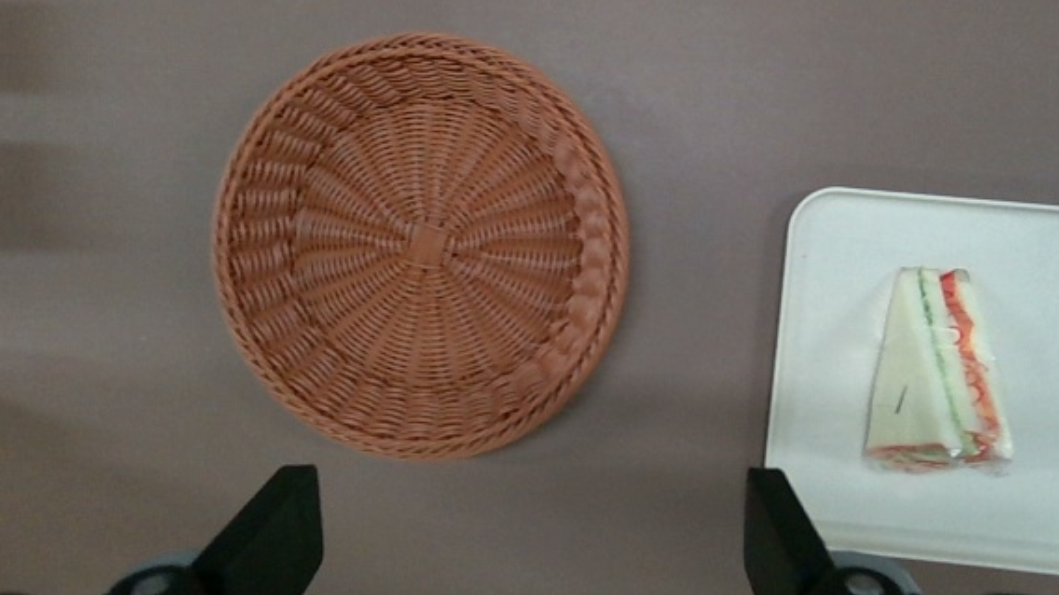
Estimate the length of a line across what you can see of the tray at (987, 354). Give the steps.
True size: about 26.6 cm
Edges: (970, 563), (1001, 201)
Apparent size = sqrt((1001 - 970)^2 + (563 - 201)^2) = 363 px
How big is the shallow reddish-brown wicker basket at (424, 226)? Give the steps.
True size: about 28.9 cm
Edges: (421, 34), (421, 457)
Apparent size = 457 - 34 = 423 px
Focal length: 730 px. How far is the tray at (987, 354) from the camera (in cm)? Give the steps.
Distance = focal length * true size / apparent size = 730 * 26.6 / 363 = 53.5 cm
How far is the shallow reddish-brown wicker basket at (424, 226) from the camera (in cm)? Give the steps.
Distance = focal length * true size / apparent size = 730 * 28.9 / 423 = 49.9 cm
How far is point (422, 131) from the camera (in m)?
0.53
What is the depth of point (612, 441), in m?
0.54
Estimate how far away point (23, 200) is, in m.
0.57
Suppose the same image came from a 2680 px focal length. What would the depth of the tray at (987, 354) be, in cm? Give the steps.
Distance = focal length * true size / apparent size = 2680 * 26.6 / 363 = 196.4 cm
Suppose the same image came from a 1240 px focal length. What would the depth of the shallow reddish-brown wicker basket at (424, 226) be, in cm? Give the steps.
Distance = focal length * true size / apparent size = 1240 * 28.9 / 423 = 84.7 cm
